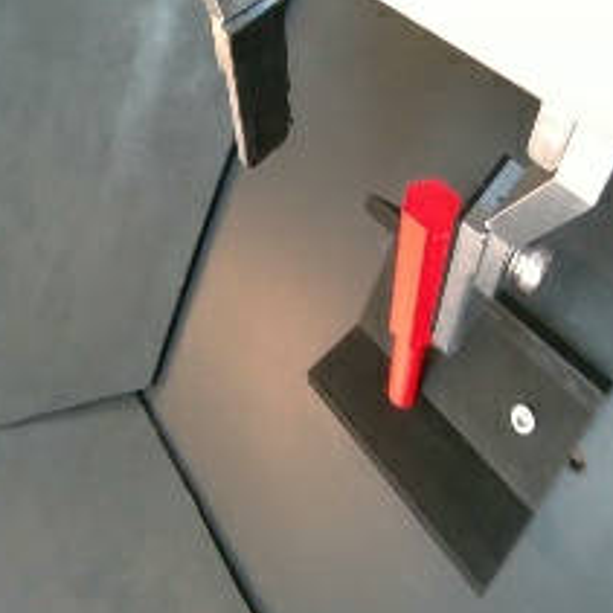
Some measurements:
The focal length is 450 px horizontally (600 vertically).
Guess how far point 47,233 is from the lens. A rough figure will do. It's 0.36 meters away.
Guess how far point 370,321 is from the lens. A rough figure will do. It's 0.26 meters away.
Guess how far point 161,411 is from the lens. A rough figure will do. It's 0.40 meters away.
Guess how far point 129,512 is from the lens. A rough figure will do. It's 0.36 meters away.
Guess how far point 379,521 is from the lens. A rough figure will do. It's 0.26 meters away.
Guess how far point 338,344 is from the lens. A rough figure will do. It's 0.26 meters away.
